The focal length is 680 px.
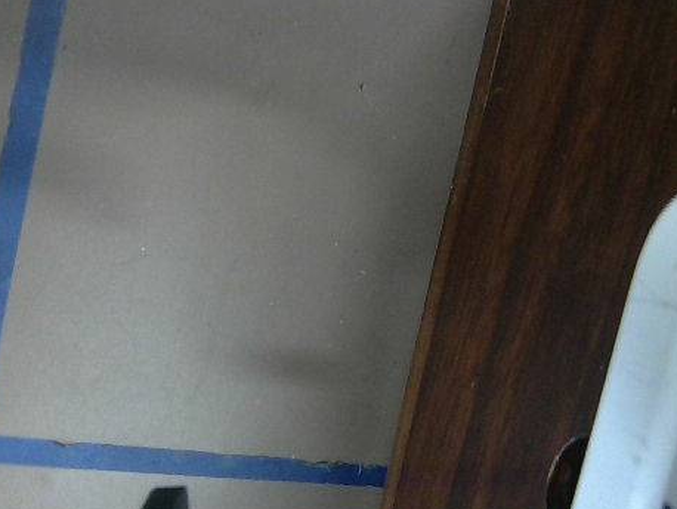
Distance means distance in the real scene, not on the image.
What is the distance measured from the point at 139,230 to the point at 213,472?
98 mm

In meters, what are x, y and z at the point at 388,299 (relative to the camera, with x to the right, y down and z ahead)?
(0.020, 0.018, 0.276)

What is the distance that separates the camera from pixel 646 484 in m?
0.108

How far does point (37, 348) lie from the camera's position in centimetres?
23.4

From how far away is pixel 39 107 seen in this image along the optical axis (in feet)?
0.721

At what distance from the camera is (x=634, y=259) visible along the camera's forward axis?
0.176m

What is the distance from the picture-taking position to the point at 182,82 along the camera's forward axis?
23.3cm

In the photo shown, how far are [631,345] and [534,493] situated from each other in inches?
4.02

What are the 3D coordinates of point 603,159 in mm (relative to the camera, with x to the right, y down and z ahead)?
(75, -27, 192)

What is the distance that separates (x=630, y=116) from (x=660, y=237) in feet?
0.270

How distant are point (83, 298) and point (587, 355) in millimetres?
164

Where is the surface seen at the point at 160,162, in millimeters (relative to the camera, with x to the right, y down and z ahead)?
(-61, -32, 236)

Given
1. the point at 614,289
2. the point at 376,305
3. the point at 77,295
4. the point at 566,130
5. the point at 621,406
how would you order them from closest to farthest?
the point at 621,406, the point at 614,289, the point at 566,130, the point at 77,295, the point at 376,305

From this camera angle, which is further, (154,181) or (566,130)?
(154,181)

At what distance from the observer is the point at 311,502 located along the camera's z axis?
0.923 ft

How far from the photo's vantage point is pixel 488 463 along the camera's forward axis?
0.222 metres

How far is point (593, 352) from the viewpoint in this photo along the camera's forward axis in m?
0.186

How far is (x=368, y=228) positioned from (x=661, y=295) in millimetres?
163

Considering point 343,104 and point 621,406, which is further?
point 343,104

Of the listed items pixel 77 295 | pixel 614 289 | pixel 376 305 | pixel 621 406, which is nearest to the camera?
pixel 621 406

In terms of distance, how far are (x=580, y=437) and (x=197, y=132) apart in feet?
0.513

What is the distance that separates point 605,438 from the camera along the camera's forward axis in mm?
117

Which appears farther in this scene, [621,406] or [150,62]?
[150,62]
